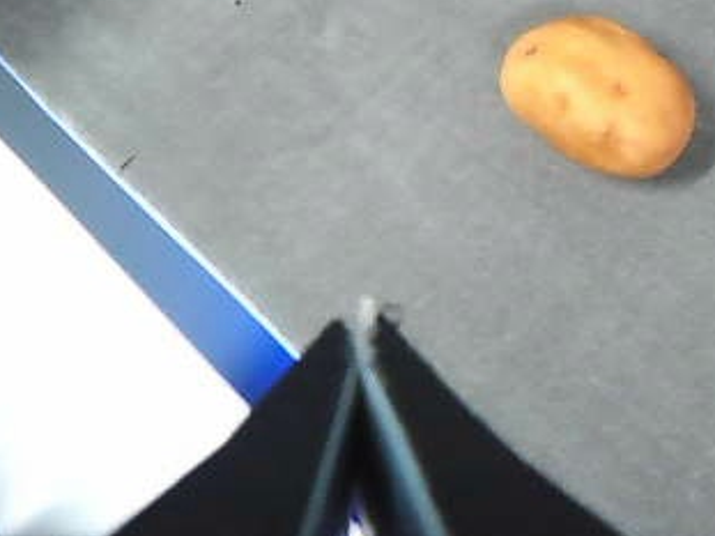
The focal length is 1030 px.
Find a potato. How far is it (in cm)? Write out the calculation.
Location: (582, 79)
Endpoints: (518, 39), (683, 149)
Span in the image = sqrt((683 - 518)**2 + (149 - 39)**2) = 198 px
Actual span ~ 8.8 cm
Depth = focal length * actual span / span in the image = 1030 * 8.8 / 198 = 45.8 cm
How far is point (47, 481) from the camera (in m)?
0.469
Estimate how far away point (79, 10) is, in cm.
59.6
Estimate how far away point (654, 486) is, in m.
0.423
